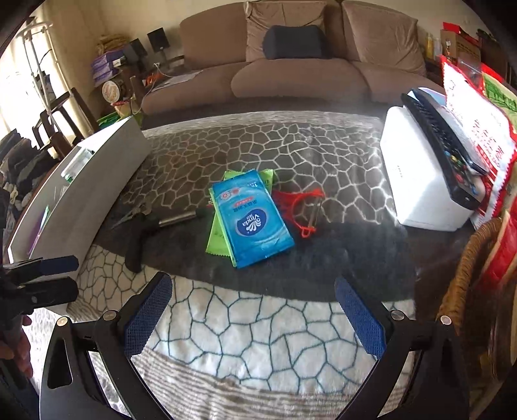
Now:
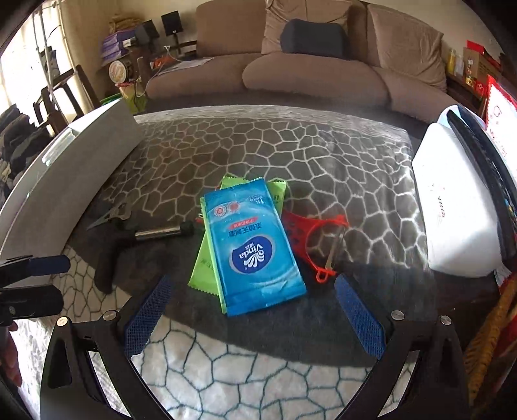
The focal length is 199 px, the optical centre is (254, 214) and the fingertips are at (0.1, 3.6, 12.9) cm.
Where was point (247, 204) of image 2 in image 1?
[245, 188]
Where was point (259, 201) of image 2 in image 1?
[254, 185]
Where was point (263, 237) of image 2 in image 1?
[259, 209]
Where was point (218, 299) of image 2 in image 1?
[229, 258]
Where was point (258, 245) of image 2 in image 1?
[255, 215]
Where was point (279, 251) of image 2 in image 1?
[271, 217]
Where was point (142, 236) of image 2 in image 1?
[165, 223]
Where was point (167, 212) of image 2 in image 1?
[183, 203]
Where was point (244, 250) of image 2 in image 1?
[245, 220]
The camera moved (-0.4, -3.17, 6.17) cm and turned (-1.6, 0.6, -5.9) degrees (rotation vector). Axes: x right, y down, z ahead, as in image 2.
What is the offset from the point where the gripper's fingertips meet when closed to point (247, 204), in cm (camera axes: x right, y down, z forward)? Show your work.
Same point in image 1: (245, 188)
Lens distortion: small
Corrected for the turn = (245, 188) rotated by (1.6, -0.6, 5.9) degrees = (246, 181)
Disparity in y = 181 - 204 = -23 px
Pixels from centre = 181 - 214 = -33 px
Depth = (focal length * move down - pixels from centre * move ahead) / disparity = (199 * (-3.17) - (-33) * 6.17) / (-23) = (-630.83 - (-203.61)) / (-23) = -427.22 / (-23) = 18.6 cm
Right of the camera = (x - centre x) * depth / focal length = (247 - 254) * 18.6 / 199 = -0.7 cm
Down from the camera = (y - centre y) * depth / focal length = (204 - 214) * 18.6 / 199 = -0.9 cm
From the fingertips = (right, down, depth) - fingertips = (-0.7, -0.9, 18.6) - (0.1, 3.6, 12.9) = (-0.8, -4.5, 5.7) cm
If I closed now, would that point be between the fingertips? no
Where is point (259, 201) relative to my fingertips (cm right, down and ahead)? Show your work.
Same point in image 1: (254, 185)
Lens distortion: small
Corrected for the turn = (254, 185) rotated by (1.6, -0.6, 5.9) degrees = (255, 179)
Disparity in y = 179 - 201 = -22 px
Pixels from centre = 179 - 214 = -35 px
Depth = (focal length * move down - pixels from centre * move ahead) / disparity = (199 * (-3.17) - (-35) * 6.17) / (-22) = (-630.83 - (-215.95)) / (-22) = -414.88 / (-22) = 18.9 cm
Right of the camera = (x - centre x) * depth / focal length = (259 - 254) * 18.9 / 199 = 0.5 cm
Down from the camera = (y - centre y) * depth / focal length = (201 - 214) * 18.9 / 199 = -1.2 cm
From the fingertips = (right, down, depth) - fingertips = (0.5, -1.2, 18.9) - (0.1, 3.6, 12.9) = (0.4, -4.8, 6.0) cm
If I closed now, would that point be between the fingertips? no
